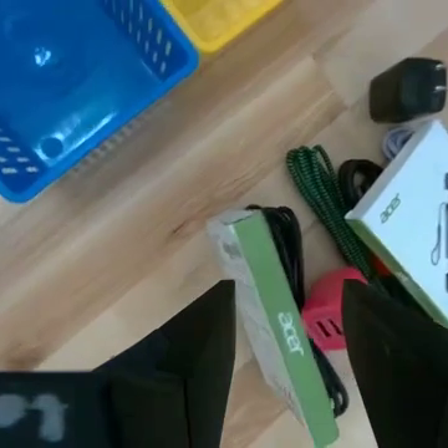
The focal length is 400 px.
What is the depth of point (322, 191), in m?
0.260
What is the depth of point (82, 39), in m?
0.237
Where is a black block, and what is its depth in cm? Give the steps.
Location: (408, 91)
Edges: (368, 90), (447, 90)
Apparent span = 447 - 368 = 79 px
True span: about 4.9 cm
Distance = focal length * true span / apparent span = 400 * 4.9 / 79 = 24.8 cm
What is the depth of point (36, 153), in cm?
23.5
